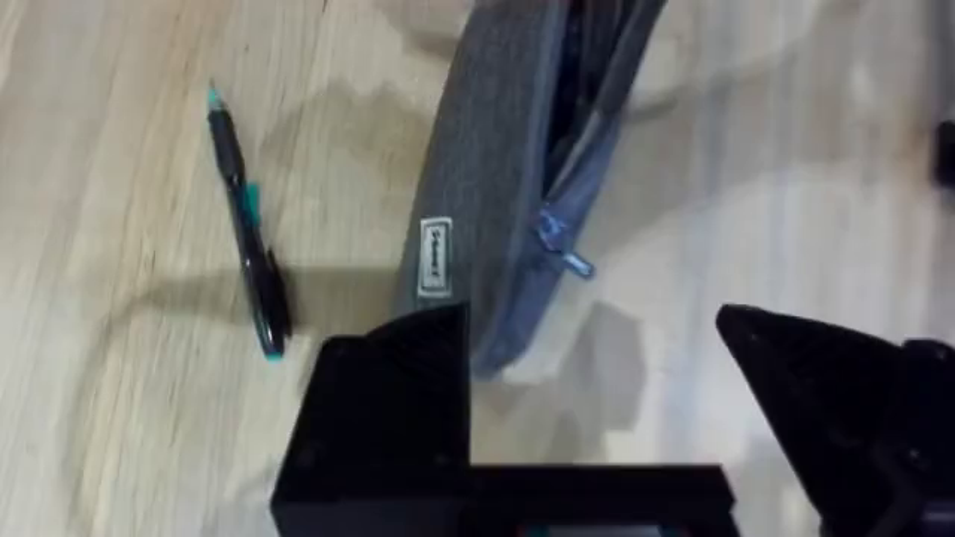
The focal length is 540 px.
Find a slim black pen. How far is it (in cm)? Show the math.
Location: (260, 269)
Edges: (212, 88), (281, 352)
Size in the image = sqrt((281 - 212)^2 + (352 - 88)^2) = 273 px
Actual size: about 14.0 cm
Distance = focal length * actual size / size in the image = 540 * 14.0 / 273 = 27.7 cm
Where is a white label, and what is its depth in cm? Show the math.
Location: (436, 225)
Edges: (434, 218), (434, 297)
Size in the image = 297 - 218 = 79 px
Actual size: about 3.7 cm
Distance = focal length * actual size / size in the image = 540 * 3.7 / 79 = 25.3 cm
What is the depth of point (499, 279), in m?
0.217
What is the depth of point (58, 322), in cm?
25.8
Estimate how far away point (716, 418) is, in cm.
32.6
